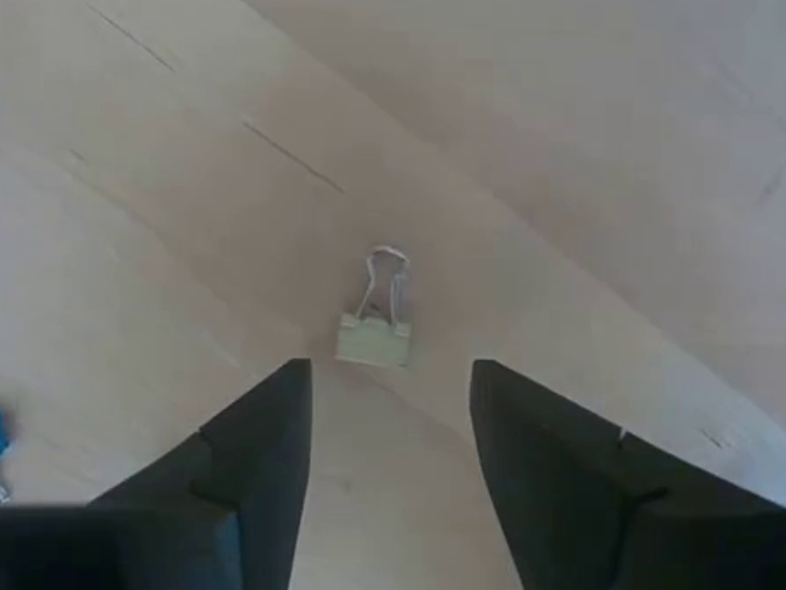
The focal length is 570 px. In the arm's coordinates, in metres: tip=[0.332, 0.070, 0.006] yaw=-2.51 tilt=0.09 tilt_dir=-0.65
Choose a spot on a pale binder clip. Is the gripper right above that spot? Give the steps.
Pale binder clip: pixel (376, 338)
Going straight down, the gripper lands at: (405, 361)
Gap right in the picture ≈ -0.006 m
Gap up in the picture ≈ 0.006 m
Picture right, in the arm's axes = (cos(yaw), sin(yaw)) = (cos(-2.51), sin(-2.51)) = (-0.807, -0.590)
Picture up, in the arm's axes = (-sin(yaw), cos(yaw)) = (0.590, -0.807)
Move = gap right * picture right + gap up * picture up = -0.006 * (-0.807, -0.590) + 0.006 * (0.590, -0.807) = (0.008, -0.001) m
New position = tip + move = (0.332, 0.070) + (0.008, -0.001) = (0.340, 0.069) m
Distance to move = sqrt(0.008^2 + (-0.001)^2) = 0.008 m
Lined up (within 0.02 m)? 0.008 < 0.02, so yes
